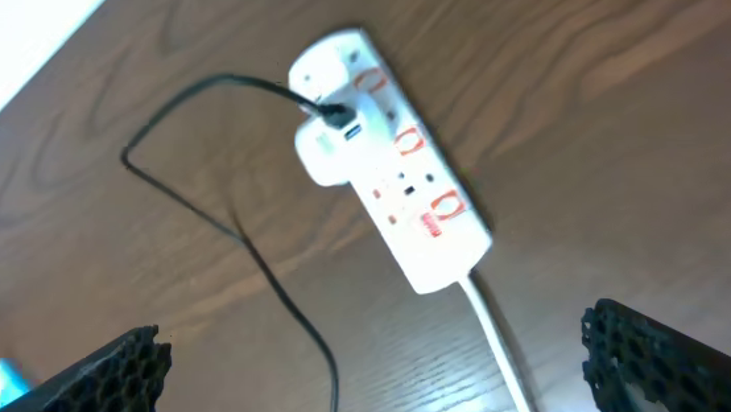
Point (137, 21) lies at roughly 42.5 centimeters from the camera.
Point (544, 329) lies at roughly 31.1 centimeters from the camera.
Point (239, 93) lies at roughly 38.8 centimeters from the camera.
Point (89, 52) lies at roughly 45.0 centimeters from the camera.
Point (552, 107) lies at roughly 30.2 centimeters from the camera.
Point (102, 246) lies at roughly 45.5 centimeters from the camera.
